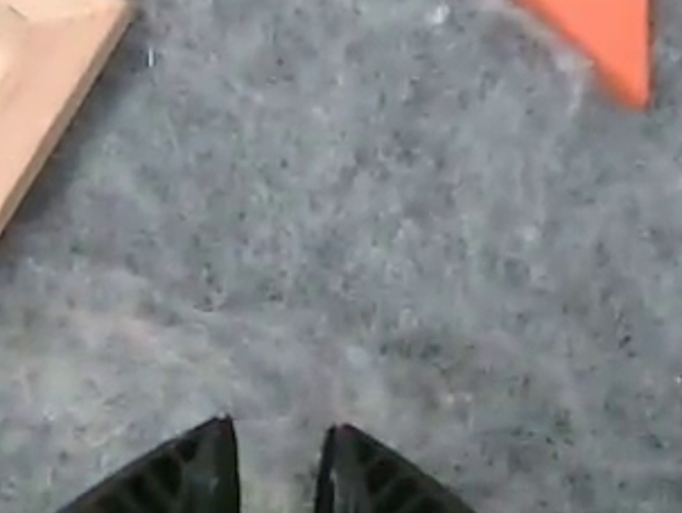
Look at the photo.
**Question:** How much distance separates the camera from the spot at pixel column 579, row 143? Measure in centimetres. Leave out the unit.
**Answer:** 17

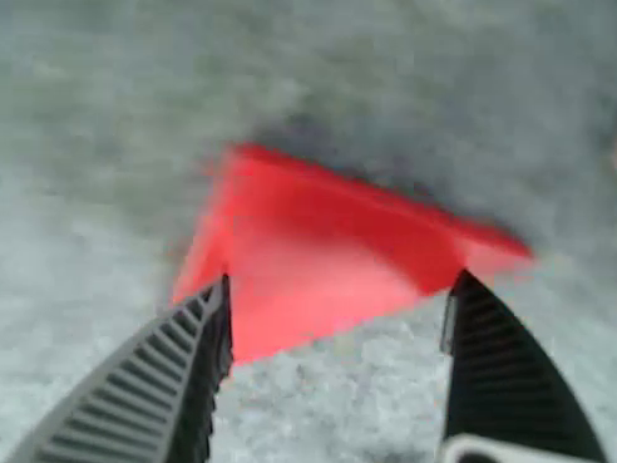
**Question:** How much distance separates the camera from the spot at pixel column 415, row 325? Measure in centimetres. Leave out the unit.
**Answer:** 14

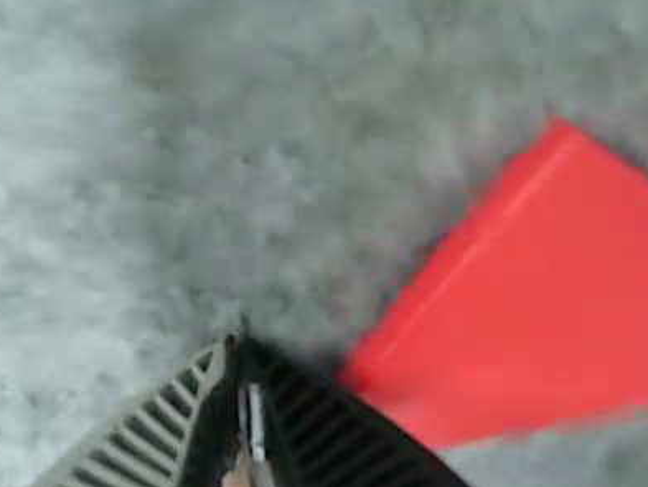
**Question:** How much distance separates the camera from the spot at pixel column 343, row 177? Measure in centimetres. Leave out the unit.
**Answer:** 10

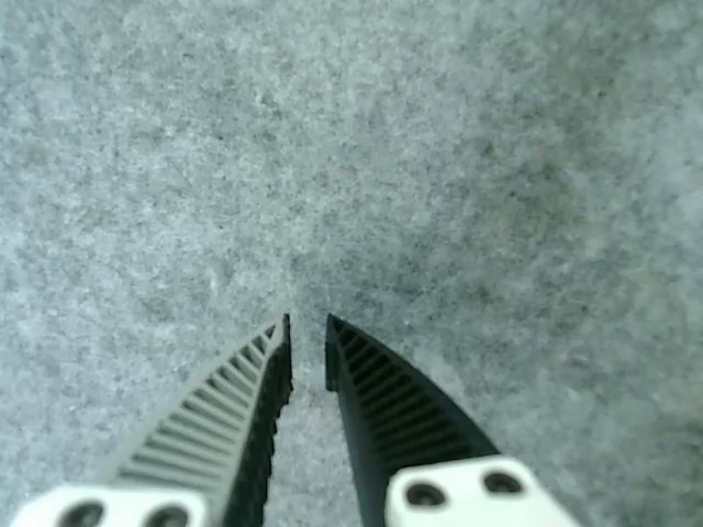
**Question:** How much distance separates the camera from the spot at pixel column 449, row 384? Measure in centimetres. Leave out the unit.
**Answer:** 15

